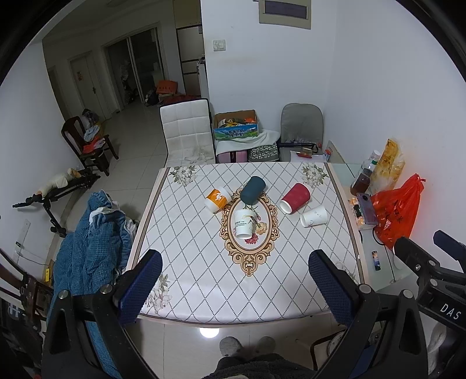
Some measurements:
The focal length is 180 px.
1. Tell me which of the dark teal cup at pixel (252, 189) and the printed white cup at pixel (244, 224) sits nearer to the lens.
the printed white cup
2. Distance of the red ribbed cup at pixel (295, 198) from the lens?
64.4 cm
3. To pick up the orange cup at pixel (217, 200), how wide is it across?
9.7 cm
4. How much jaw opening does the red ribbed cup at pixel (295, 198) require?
8.2 cm
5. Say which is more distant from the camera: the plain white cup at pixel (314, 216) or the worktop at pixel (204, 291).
the plain white cup
